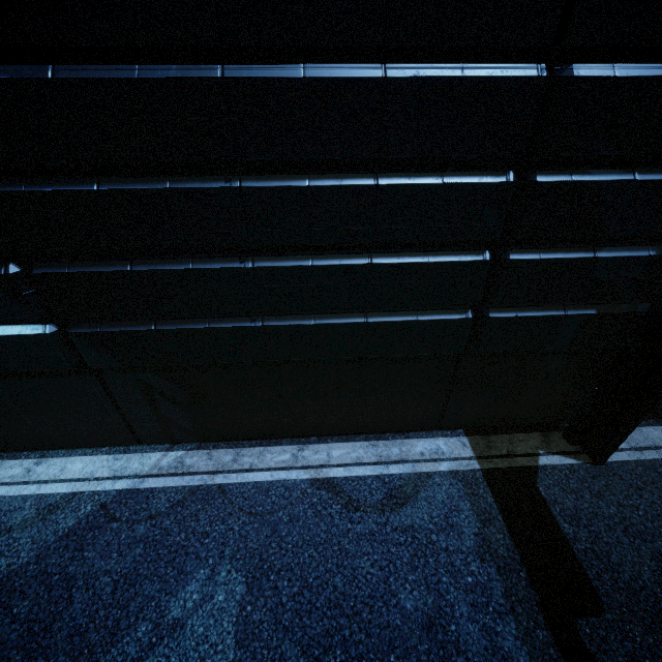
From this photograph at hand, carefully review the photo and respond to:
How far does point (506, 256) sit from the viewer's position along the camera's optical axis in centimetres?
435

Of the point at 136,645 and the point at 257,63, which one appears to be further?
the point at 136,645

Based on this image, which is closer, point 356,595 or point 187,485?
point 356,595

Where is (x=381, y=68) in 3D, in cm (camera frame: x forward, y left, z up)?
(310, -47, 246)

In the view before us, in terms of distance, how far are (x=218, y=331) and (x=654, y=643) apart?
7083 mm

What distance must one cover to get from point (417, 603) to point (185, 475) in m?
4.33

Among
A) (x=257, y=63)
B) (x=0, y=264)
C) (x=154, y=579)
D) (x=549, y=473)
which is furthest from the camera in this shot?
(x=549, y=473)

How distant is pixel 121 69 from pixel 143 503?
242 inches

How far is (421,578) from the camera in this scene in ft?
15.9

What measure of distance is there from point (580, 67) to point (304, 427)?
6.30 metres

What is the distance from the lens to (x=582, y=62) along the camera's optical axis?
11.3 ft

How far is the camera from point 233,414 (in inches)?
244

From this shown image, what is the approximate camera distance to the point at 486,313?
4906mm

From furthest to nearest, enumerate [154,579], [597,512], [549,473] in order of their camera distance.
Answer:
[549,473] → [597,512] → [154,579]

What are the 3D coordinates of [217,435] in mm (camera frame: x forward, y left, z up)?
(6555, 2243, -2079)

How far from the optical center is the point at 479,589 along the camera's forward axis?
4750 millimetres

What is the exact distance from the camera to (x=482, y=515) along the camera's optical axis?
5.55m

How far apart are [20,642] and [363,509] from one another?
4.90 m

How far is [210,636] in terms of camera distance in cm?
436

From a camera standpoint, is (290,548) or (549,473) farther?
(549,473)

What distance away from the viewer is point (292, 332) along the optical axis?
484 centimetres

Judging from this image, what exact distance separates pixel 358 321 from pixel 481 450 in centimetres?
397

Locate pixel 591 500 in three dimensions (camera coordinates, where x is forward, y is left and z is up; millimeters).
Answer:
(5742, -4513, -2934)
